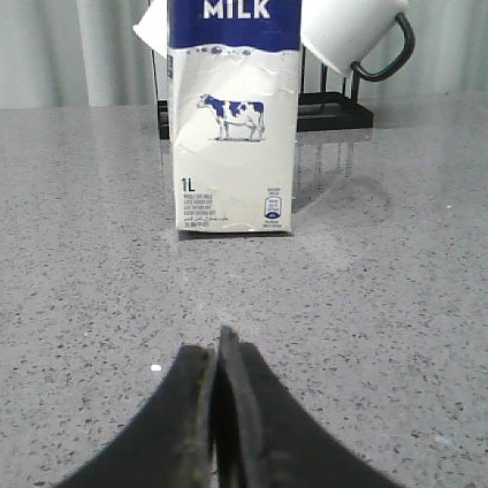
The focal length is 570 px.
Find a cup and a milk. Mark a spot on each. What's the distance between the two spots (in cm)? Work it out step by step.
Cup: at (341, 29), depth ~ 53.4 cm
Milk: at (233, 48), depth ~ 31.4 cm
Offset in the image plane ~ 14.5 cm
Depth offset = 53.4 - 31.4 = 22.0 cm
Total distance = sqrt(offset in the image plane**2 + depth offset**2) = sqrt(14.5**2 + 22.0**2) = 26.3 cm
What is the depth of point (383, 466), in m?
0.195
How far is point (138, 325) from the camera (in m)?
0.276
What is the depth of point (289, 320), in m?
0.276
